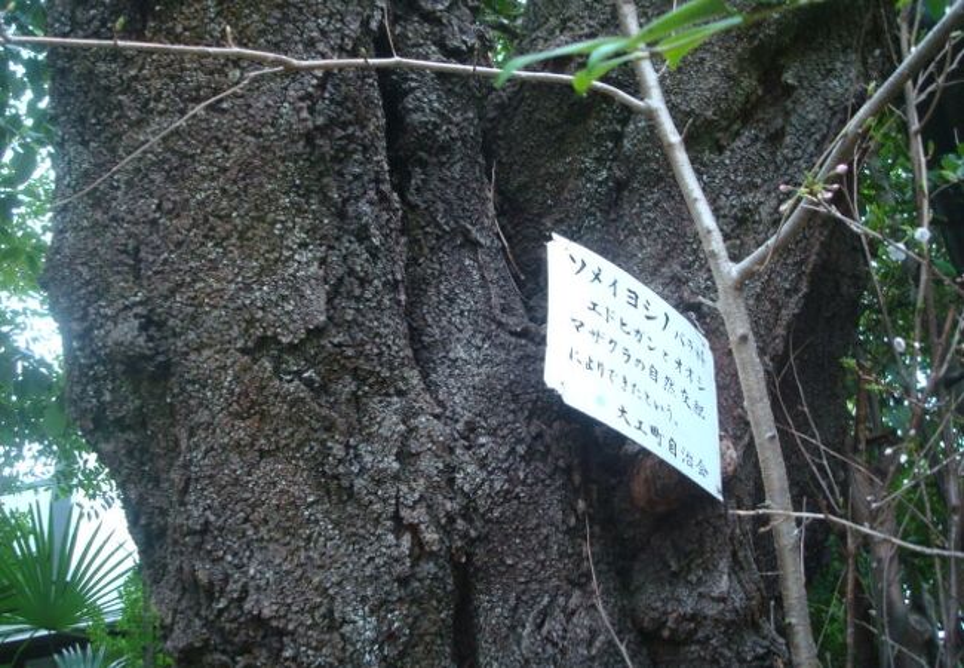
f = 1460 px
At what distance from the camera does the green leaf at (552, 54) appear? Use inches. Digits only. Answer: 42.2
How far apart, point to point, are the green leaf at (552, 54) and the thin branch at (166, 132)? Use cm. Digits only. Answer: 72.7
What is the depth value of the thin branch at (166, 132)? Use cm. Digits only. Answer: 167.0
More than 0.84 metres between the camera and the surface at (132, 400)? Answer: yes
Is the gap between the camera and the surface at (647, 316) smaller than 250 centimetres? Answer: yes
